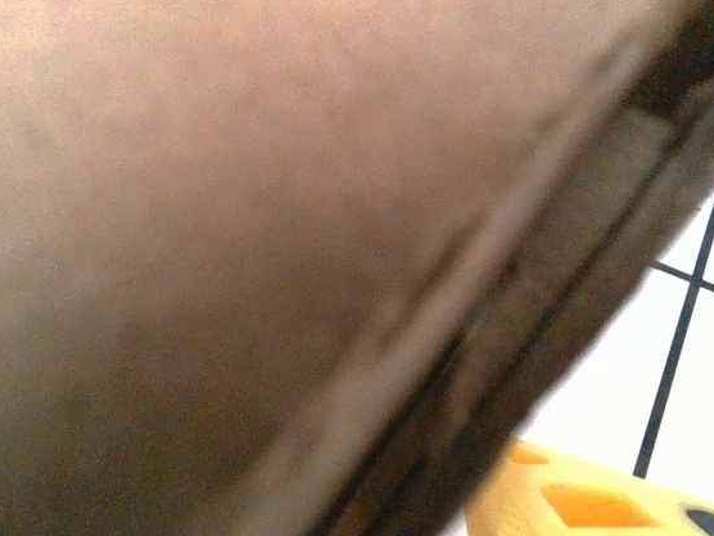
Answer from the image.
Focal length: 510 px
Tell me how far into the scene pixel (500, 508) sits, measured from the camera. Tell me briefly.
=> Close to 7.2cm.
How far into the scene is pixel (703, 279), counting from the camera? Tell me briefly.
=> Somewhere near 20.5cm.
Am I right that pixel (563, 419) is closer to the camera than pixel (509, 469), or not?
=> No
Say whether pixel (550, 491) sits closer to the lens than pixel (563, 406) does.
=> Yes
